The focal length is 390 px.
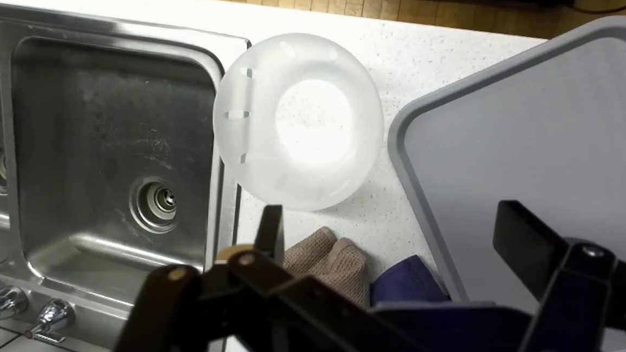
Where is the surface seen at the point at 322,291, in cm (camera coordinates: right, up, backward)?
(0.2, -2.7, -9.2)

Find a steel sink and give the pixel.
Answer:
(113,120)

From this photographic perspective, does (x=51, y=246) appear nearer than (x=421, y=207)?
No

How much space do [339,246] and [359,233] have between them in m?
0.036

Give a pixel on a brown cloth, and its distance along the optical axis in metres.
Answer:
(339,262), 0.519 metres

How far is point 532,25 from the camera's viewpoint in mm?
1207

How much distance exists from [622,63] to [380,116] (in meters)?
0.270

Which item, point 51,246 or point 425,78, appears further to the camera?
point 51,246

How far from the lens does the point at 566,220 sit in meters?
0.477

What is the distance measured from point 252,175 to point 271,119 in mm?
88

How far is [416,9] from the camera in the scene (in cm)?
127.7

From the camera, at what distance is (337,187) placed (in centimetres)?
47.8

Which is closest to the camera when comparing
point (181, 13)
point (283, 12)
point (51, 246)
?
point (283, 12)

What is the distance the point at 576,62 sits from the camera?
436mm

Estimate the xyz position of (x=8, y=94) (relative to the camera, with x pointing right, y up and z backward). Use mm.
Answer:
(-495, 133, -644)

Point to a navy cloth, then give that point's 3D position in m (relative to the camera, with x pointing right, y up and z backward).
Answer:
(409, 283), at (0.123, -0.138, -0.504)

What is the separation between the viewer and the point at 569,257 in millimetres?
108

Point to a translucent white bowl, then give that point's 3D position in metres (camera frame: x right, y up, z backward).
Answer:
(312, 121), at (-0.001, 0.073, -0.527)

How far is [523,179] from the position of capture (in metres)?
0.477

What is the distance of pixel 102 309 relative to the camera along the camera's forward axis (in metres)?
0.694

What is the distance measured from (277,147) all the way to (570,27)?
3.688 ft
